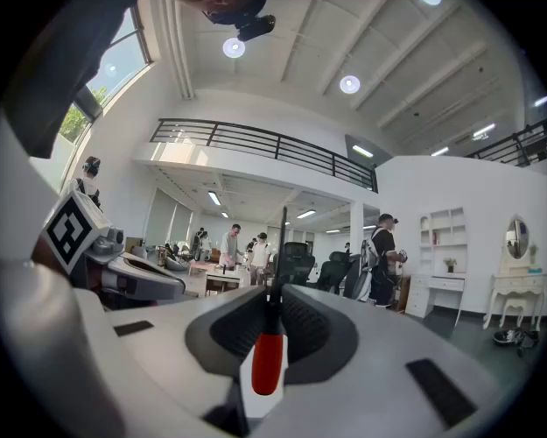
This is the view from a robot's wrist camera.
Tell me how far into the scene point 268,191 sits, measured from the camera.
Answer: It's about 344.0 cm away.
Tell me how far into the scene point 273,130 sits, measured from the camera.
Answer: It's about 285.5 cm away.
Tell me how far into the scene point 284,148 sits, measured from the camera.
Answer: It's about 274.6 cm away.
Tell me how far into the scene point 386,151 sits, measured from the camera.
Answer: It's about 375.9 cm away.
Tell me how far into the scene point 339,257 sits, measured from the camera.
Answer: It's about 152.4 cm away.
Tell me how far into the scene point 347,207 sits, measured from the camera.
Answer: It's about 361.4 cm away.
